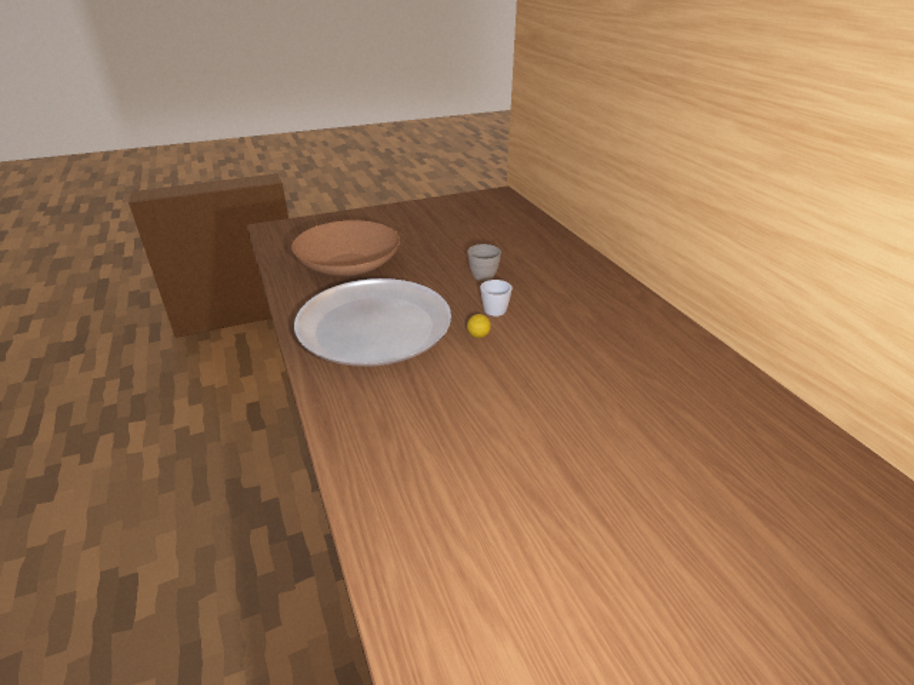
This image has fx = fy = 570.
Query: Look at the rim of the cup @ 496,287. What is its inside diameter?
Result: 4.9 cm
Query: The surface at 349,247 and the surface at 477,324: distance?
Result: 41.7 cm
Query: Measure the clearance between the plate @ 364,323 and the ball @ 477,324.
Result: 2.8 cm
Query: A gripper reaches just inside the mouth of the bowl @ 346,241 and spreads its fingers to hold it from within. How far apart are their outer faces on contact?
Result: 20.7 cm
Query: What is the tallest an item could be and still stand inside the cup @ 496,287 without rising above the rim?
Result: 4.2 cm
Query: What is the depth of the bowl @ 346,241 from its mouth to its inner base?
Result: 5.0 cm
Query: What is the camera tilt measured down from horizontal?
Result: 35 deg
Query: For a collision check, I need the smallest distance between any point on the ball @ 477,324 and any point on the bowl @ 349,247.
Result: 23.4 cm
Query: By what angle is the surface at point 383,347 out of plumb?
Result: 90 deg
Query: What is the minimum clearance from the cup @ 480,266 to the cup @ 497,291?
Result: 6.8 cm
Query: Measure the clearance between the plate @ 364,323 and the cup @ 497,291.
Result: 6.2 cm
